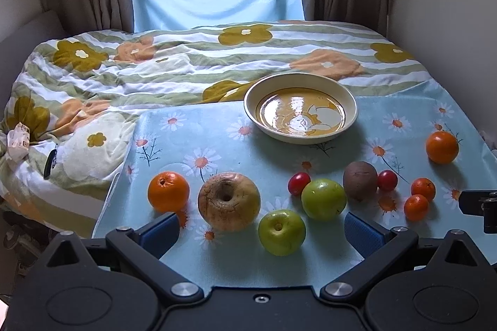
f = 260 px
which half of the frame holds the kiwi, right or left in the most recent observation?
Right
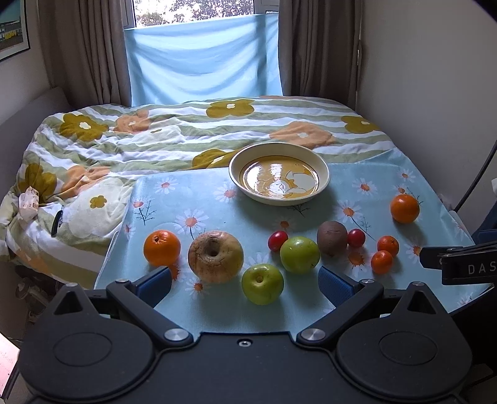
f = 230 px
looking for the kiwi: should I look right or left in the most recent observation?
Right
